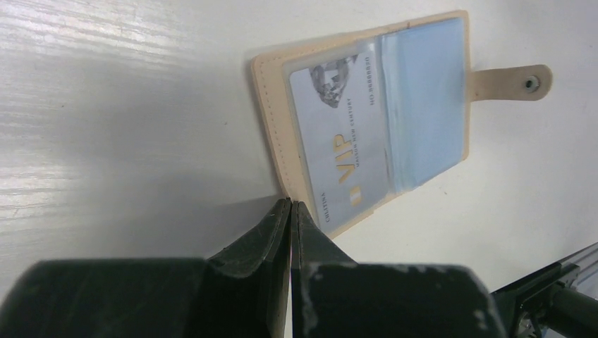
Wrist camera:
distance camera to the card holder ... 0.17 m
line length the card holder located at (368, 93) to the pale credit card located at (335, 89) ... 0.02 m
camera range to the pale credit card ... 0.16 m
